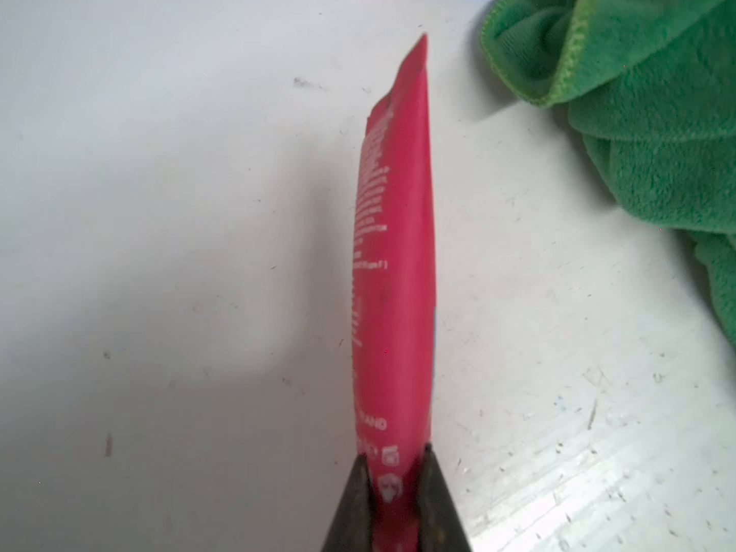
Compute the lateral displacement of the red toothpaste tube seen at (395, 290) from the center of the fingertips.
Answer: 0.1 centimeters to the right
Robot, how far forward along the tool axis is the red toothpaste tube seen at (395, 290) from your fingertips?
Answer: 0.6 centimeters
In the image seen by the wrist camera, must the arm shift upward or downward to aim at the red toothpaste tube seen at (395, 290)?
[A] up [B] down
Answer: [A]
